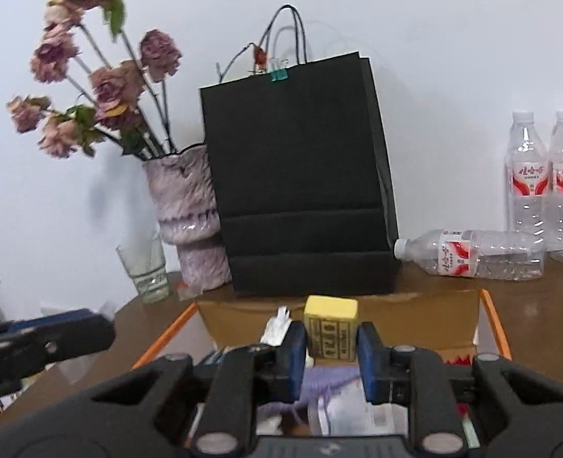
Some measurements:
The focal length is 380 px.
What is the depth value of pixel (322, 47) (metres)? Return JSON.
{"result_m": 0.559}
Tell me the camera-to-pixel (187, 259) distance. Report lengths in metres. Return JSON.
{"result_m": 0.659}
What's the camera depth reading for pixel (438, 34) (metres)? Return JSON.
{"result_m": 0.483}
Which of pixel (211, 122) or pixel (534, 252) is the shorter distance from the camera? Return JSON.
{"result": "pixel (534, 252)"}
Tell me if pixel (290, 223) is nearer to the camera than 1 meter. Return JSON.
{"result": true}
